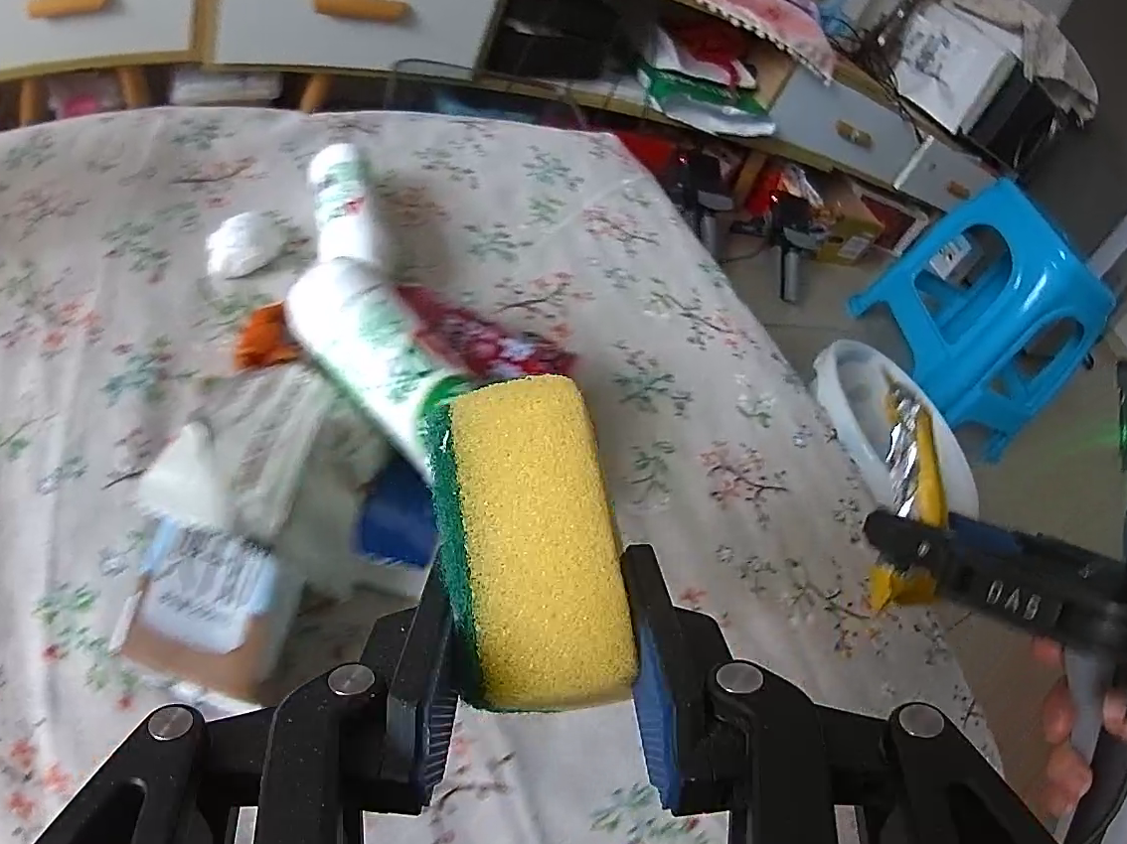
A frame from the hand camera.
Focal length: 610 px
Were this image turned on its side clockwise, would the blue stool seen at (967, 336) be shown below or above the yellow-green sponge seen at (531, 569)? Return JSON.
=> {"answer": "below"}
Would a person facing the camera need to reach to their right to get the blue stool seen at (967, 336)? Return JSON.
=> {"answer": "no"}
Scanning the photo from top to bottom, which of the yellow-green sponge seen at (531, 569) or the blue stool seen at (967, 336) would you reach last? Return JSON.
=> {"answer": "the yellow-green sponge"}
